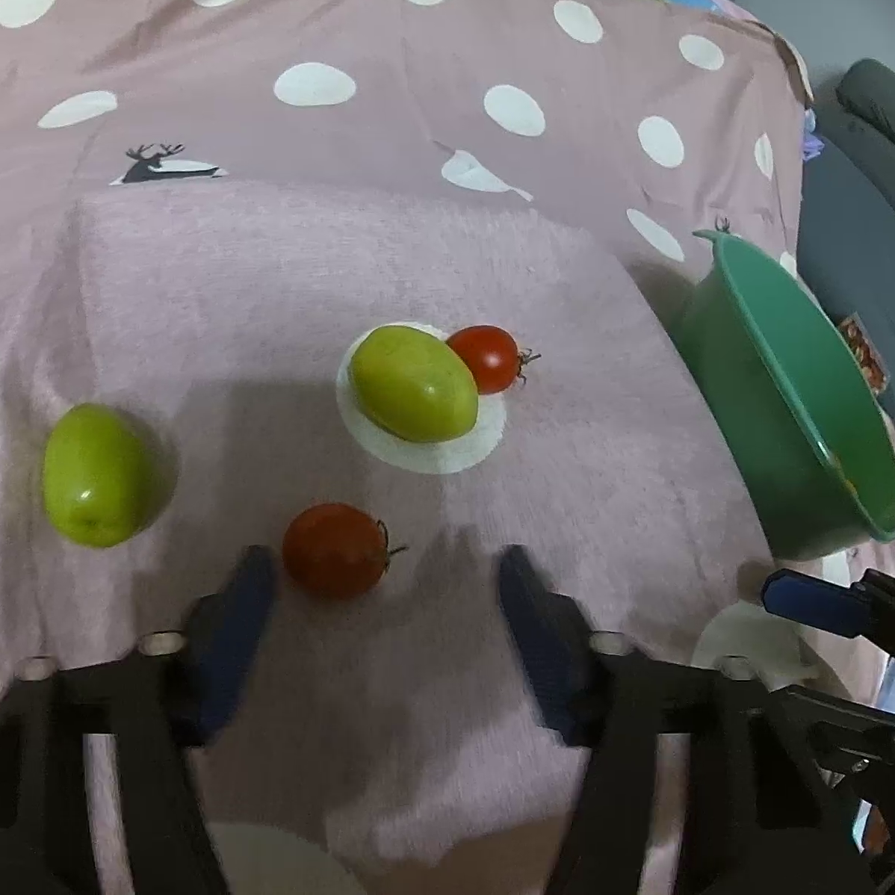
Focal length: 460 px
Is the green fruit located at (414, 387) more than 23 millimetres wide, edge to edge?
Yes
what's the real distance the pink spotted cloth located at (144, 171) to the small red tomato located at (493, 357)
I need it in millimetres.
About 224 millimetres
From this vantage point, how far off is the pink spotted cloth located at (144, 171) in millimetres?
About 209 millimetres
